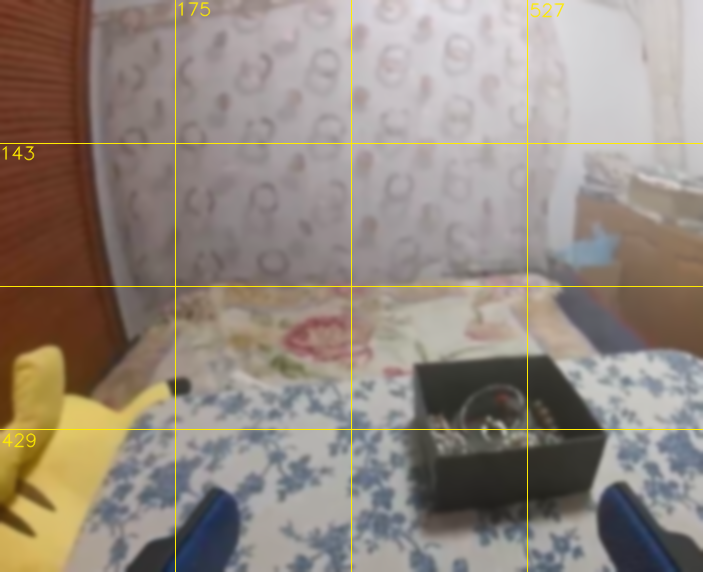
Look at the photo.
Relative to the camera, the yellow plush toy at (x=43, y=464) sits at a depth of 18.6 inches.
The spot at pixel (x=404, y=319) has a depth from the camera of 51.4 inches.
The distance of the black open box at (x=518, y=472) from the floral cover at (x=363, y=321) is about 40.9 inches.
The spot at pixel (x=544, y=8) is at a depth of 72.5 inches.
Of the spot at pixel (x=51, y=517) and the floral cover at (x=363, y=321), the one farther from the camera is the floral cover at (x=363, y=321).
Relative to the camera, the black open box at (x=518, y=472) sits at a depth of 10.7 inches.
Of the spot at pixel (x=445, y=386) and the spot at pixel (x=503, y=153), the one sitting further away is the spot at pixel (x=503, y=153).
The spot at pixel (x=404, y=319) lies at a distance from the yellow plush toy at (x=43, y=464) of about 40.5 inches.
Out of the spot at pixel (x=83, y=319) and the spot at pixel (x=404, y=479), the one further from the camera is the spot at pixel (x=83, y=319).
